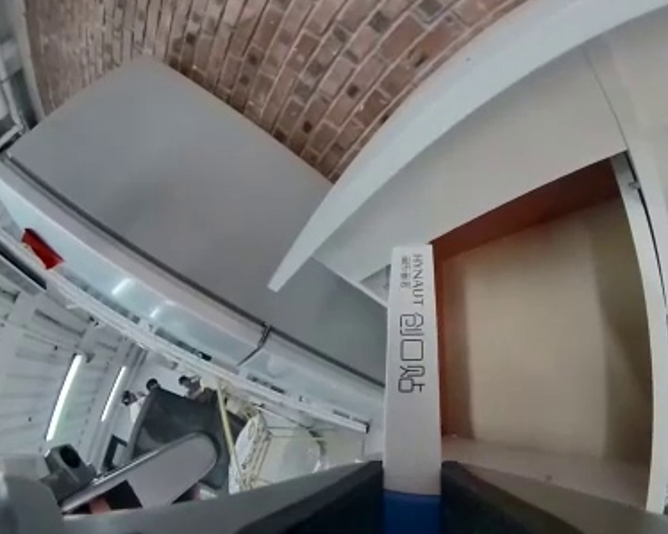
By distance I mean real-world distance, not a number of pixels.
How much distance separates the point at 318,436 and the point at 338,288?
122.9 cm

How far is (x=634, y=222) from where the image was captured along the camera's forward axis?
0.113 m

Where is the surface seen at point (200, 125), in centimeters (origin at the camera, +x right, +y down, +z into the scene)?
(-36.0, -37.7, 71.4)

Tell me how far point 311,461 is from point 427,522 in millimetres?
1687

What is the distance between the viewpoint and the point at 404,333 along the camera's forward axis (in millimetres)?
117

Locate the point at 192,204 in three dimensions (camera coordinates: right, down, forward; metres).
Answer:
(-0.324, -0.148, 0.633)

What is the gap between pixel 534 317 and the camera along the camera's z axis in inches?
8.85

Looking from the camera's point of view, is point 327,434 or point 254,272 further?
point 327,434

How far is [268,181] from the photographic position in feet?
2.456

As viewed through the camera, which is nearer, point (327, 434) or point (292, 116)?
point (292, 116)

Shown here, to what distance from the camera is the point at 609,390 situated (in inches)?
5.58

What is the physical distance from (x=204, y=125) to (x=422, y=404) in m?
0.852

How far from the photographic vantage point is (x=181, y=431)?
116.6cm

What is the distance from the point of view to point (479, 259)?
30.4 cm

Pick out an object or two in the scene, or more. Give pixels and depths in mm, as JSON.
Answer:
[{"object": "box", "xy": [409, 386], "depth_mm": 103}]

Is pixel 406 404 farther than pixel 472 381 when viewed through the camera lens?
No

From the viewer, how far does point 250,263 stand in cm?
64.6

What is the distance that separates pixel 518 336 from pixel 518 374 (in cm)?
4.3
